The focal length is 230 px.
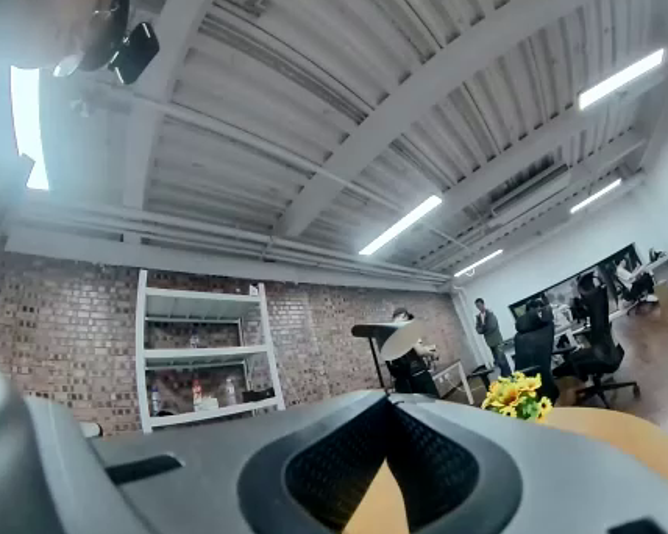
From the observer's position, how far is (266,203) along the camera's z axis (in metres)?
2.646

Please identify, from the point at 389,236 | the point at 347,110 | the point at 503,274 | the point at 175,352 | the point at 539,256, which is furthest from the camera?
the point at 503,274

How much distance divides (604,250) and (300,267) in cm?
596.2

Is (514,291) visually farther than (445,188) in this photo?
Yes

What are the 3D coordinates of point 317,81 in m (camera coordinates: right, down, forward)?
(-0.182, -1.388, 1.566)

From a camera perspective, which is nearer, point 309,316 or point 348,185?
point 348,185

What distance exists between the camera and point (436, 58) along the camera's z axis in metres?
1.368

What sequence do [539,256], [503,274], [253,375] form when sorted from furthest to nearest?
[503,274], [539,256], [253,375]

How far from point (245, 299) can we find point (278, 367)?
96.7 cm

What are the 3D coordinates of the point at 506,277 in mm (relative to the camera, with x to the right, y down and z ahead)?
(3971, 214, 4543)

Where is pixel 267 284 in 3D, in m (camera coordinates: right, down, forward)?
(-0.818, 0.216, 2.941)

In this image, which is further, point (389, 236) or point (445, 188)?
point (445, 188)

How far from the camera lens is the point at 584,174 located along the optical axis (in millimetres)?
2543

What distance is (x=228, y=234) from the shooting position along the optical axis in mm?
2298

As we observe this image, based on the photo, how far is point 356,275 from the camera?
13.146 ft

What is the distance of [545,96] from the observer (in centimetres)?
160.6

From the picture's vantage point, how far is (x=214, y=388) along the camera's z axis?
1994 mm

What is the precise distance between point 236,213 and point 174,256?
0.813 meters

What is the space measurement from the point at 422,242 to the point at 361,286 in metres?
1.464

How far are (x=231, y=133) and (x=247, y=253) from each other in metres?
1.262

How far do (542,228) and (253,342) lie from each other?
565.9 cm

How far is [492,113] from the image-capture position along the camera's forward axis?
188.0 centimetres

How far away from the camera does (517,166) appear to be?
231.4cm
